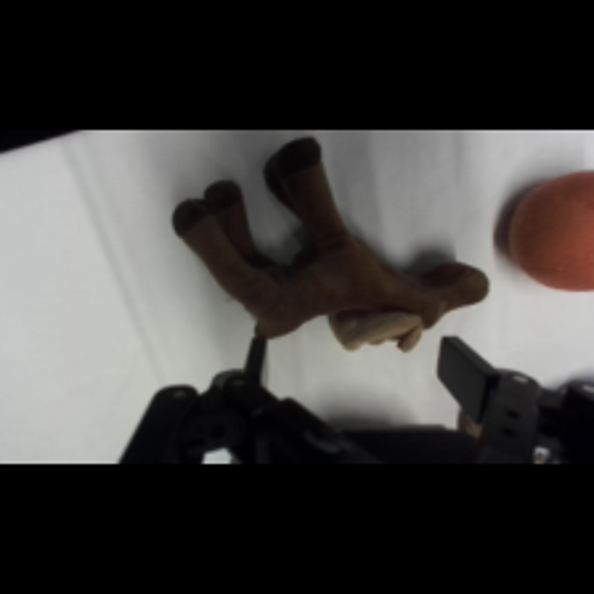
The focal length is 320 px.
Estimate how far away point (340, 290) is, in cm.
23.1
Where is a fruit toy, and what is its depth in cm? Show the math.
Pixel: (555, 232)
Endpoints: (551, 181), (551, 285)
Size in pixels = 285 - 181 = 104 px
Physical size: about 7.9 cm
Depth = focal length * physical size / size in pixels = 320 * 7.9 / 104 = 24.3 cm
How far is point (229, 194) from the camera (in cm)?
22.8
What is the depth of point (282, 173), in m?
0.213
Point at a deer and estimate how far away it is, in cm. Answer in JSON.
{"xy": [324, 258], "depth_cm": 22.7}
